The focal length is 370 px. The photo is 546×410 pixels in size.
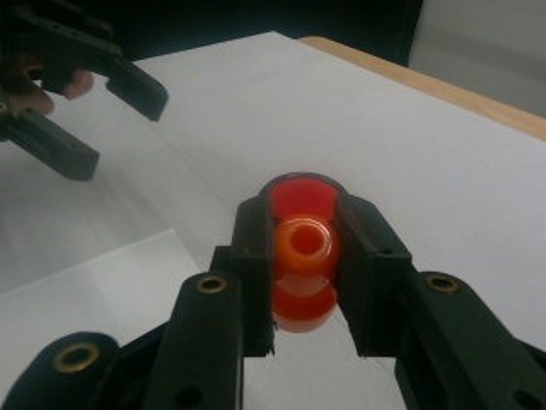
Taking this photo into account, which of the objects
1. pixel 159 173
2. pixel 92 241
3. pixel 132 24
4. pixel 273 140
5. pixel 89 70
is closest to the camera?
pixel 89 70

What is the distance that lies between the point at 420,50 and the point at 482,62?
0.872ft

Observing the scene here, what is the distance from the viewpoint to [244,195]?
29.4cm

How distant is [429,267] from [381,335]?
17.7cm

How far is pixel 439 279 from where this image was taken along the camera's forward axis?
0.237ft

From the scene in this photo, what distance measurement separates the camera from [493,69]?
1.465 m

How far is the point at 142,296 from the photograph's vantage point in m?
0.221

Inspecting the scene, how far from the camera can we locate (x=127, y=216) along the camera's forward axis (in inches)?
10.83

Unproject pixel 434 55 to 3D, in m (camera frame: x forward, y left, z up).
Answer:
(1.605, -0.700, 0.648)

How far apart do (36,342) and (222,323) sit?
0.191 metres

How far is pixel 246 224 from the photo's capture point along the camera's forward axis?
3.52 inches

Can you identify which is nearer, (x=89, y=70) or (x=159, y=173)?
(x=89, y=70)

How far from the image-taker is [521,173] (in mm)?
316

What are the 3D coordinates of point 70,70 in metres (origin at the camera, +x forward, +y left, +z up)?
(0.224, 0.124, 0.082)

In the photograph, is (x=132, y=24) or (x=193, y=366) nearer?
(x=193, y=366)

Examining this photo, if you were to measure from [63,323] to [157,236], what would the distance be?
79 mm

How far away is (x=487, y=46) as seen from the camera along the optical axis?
1.445m
